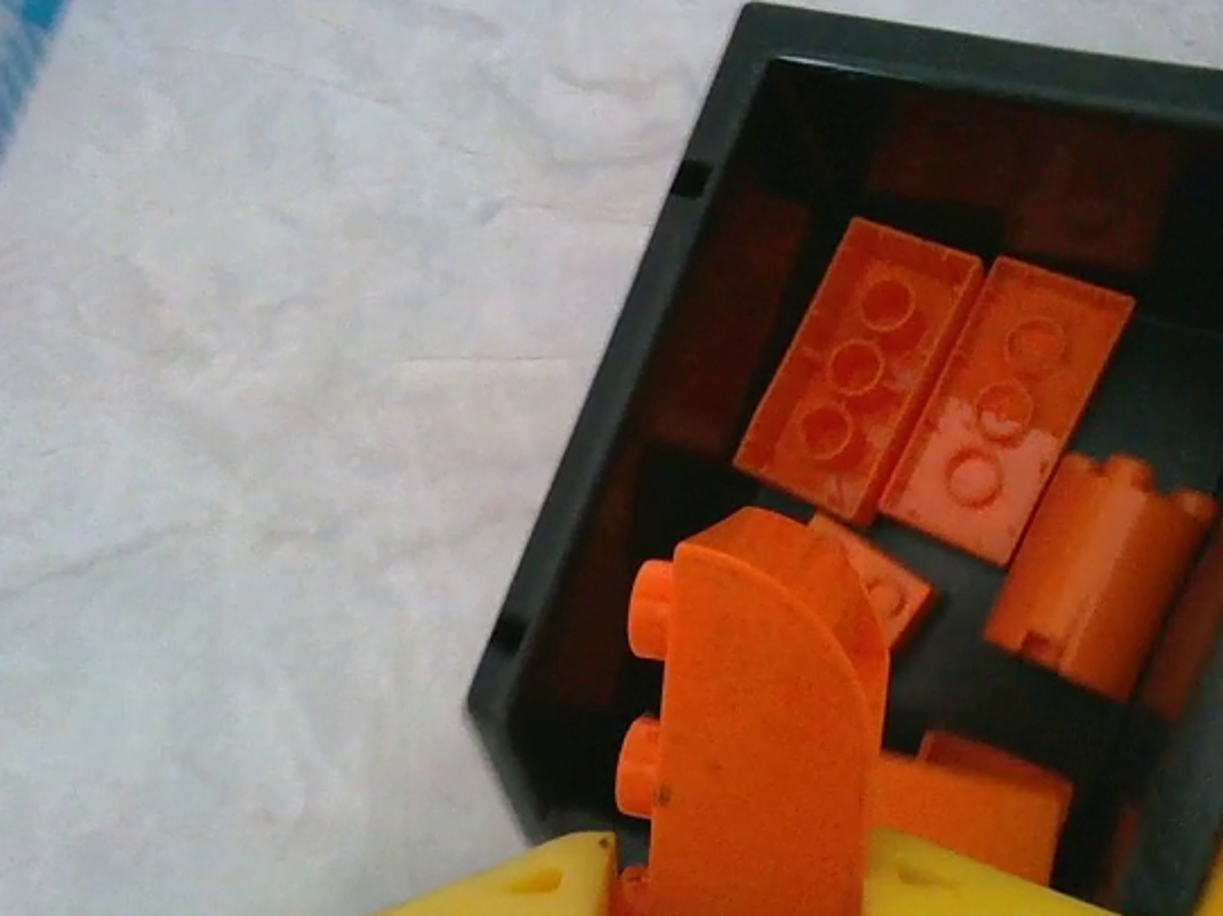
Measure the width of the block at x=1043, y=331 from the image. (in m) Measured across, the block at x=1043, y=331 comes to 0.031 meters.
Whats the length of the block at x=1043, y=331
(in m) The maximum extent of the block at x=1043, y=331 is roughly 0.063 meters.
how long is the thing, the orange curved brick at x=1108, y=550
(in m) The span of the orange curved brick at x=1108, y=550 along its longest direction is 0.044 meters.
In this picture, how far from the camera is the orange curved brick at x=1108, y=550 in m? The z-distance from the camera to the orange curved brick at x=1108, y=550 is 0.171 meters.
